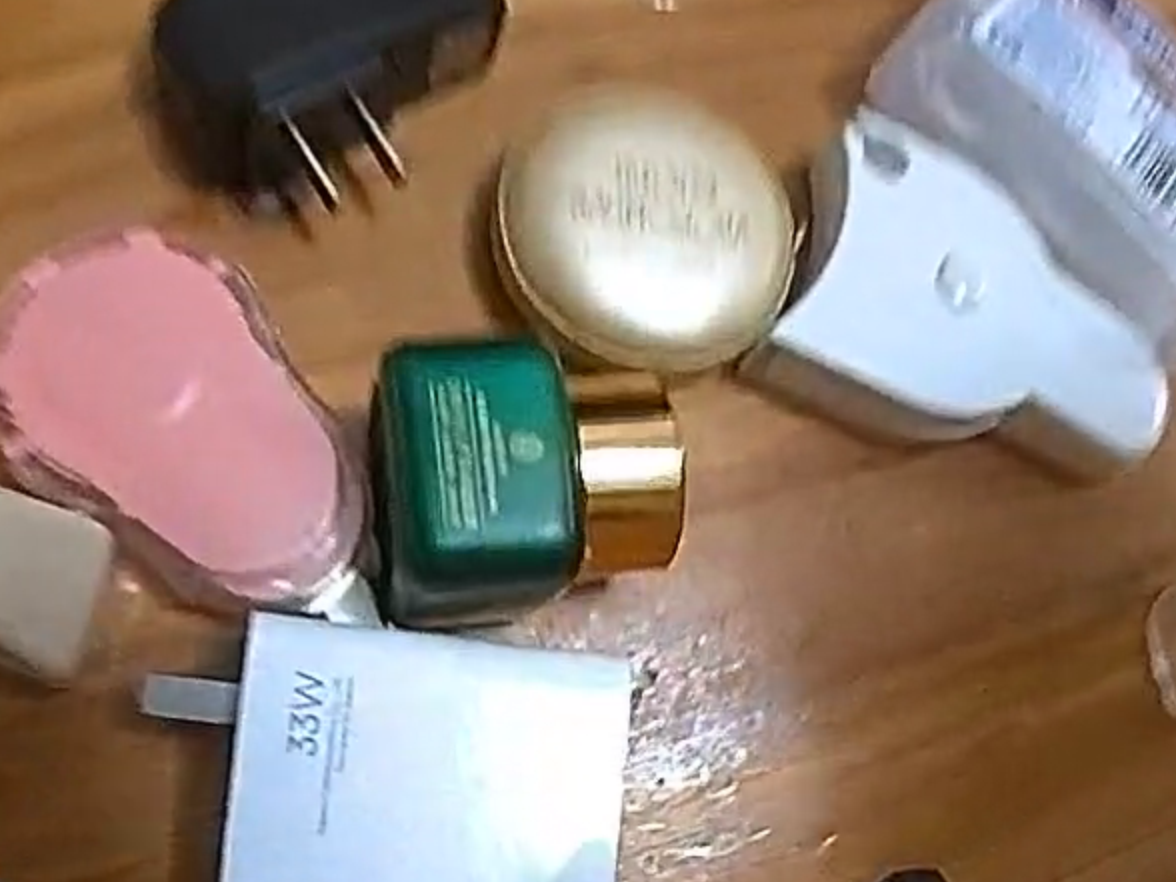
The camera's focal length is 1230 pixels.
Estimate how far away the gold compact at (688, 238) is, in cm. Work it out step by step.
Real span ≈ 5.2 cm
Opposite edges: (493, 198), (794, 261)
Apparent span = √((794 - 493)² + (261 - 198)²) = 308 px
Distance = focal length · real span / apparent span = 1230 · 5.2 / 308 = 20.8 cm
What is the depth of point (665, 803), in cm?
19.4
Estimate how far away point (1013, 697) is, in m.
0.20
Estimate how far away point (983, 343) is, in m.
0.20
